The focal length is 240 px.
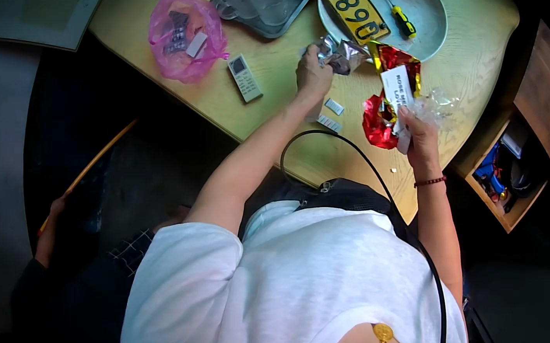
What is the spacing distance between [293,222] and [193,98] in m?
0.45

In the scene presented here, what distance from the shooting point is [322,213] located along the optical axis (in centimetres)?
34.8

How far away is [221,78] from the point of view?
0.57 m

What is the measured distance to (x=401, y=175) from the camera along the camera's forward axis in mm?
499

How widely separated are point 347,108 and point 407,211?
0.919 feet

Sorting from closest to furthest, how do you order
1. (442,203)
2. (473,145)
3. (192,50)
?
1. (442,203)
2. (473,145)
3. (192,50)

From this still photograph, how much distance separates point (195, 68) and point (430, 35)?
1.842ft

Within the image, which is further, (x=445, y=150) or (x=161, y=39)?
(x=161, y=39)

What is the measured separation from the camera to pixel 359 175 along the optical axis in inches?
20.56

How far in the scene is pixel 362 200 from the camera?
1.206ft

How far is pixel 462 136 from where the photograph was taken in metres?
0.44

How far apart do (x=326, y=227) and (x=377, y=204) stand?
0.17 metres

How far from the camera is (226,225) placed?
1.007ft

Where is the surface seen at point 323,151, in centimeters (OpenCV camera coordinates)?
(10.8, -4.5, 53.1)

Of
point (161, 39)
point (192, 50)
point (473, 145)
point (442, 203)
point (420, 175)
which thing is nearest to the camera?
point (442, 203)

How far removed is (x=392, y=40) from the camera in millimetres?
439

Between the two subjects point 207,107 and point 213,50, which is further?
point 207,107

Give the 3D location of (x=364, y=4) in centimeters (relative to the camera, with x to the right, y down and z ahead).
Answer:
(19.6, -38.6, 42.1)

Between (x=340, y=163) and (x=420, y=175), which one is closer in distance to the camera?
(x=420, y=175)

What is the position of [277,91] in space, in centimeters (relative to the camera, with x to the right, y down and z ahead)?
(0.4, -18.9, 54.1)

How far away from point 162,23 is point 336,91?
51.7 centimetres

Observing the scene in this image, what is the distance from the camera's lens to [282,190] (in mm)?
553

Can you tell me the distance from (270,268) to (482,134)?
1.937ft
